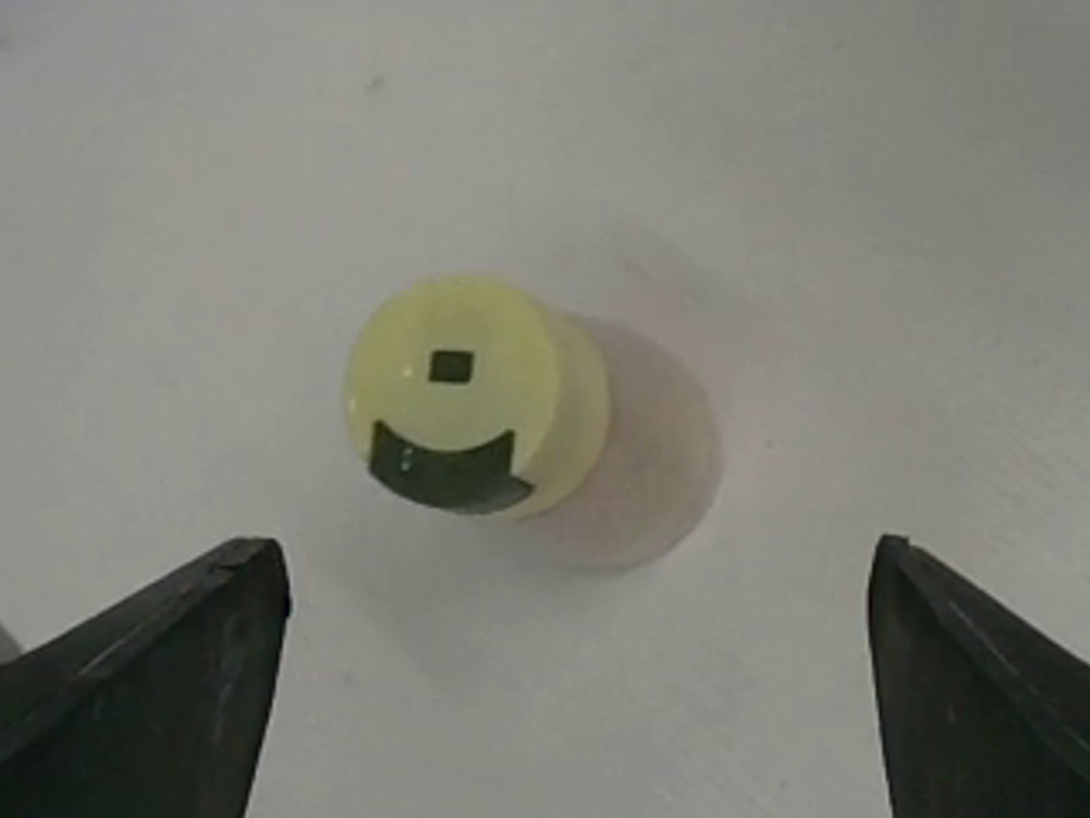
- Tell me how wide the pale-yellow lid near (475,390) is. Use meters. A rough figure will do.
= 0.05
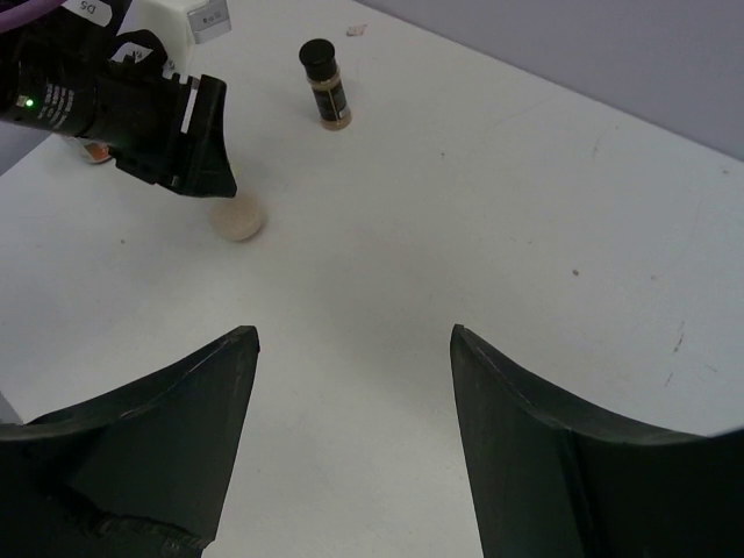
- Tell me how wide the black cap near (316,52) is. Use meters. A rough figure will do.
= 0.04
